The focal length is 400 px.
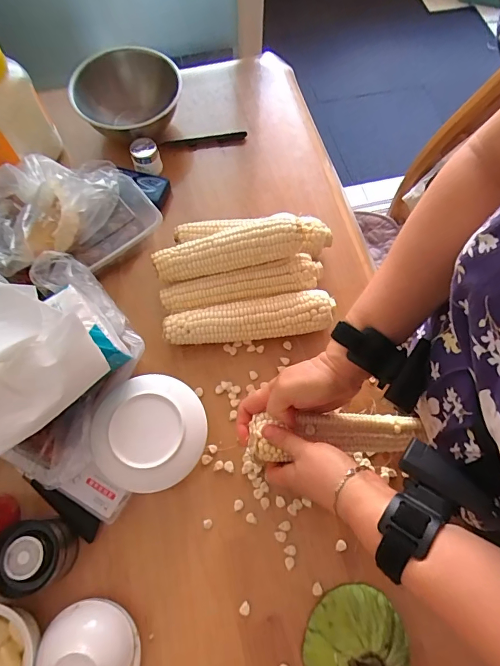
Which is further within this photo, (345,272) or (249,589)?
(345,272)

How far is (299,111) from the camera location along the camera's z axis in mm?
680

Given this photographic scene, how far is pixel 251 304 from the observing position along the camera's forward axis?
500 millimetres

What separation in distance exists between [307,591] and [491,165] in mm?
443

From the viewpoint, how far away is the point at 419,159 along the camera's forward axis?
0.807 metres

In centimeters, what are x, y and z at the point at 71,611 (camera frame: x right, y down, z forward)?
(-17.4, 27.2, 38.8)

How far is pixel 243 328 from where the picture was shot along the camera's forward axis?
493mm

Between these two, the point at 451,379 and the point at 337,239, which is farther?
the point at 337,239

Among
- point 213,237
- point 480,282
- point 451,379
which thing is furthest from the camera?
point 213,237

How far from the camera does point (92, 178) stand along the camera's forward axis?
548 millimetres

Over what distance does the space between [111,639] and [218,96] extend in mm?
767

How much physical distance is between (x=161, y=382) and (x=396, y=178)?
4.760 ft

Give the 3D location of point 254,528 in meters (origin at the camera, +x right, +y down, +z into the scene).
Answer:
(0.005, 0.221, 0.450)

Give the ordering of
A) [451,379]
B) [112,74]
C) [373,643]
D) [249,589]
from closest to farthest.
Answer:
[451,379] < [373,643] < [249,589] < [112,74]

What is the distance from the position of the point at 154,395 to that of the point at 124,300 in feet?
0.578

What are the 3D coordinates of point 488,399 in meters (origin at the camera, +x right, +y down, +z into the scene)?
(0.158, 0.044, 0.263)

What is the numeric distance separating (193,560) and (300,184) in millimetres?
534

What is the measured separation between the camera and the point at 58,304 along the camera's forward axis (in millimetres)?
394

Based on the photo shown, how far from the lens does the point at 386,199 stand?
5.055 ft

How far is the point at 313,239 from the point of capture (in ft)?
1.744

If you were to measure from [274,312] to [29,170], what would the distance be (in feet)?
1.239

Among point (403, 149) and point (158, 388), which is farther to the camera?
point (403, 149)

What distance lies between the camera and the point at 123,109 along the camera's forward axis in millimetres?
681
